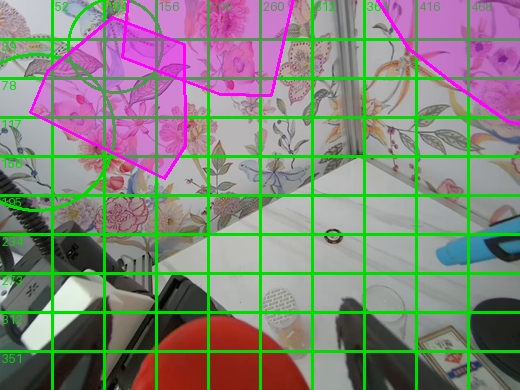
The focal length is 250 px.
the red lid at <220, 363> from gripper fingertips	0.7 in
